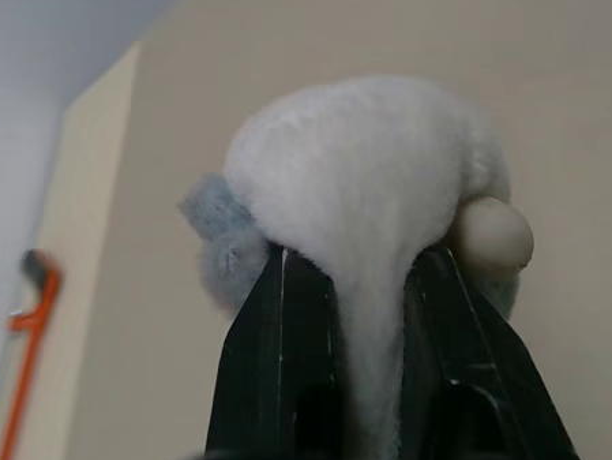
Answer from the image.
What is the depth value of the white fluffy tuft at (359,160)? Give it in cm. About 8.2 cm.
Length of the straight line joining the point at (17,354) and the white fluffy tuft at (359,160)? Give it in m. Just about 0.667 m.
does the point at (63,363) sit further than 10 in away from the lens yes
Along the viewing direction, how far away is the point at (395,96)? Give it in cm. It's roughly 9.3 cm from the lens.
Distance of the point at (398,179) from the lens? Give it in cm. Maybe 8.1 cm.
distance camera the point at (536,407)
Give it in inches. 2.5 in, roughly.
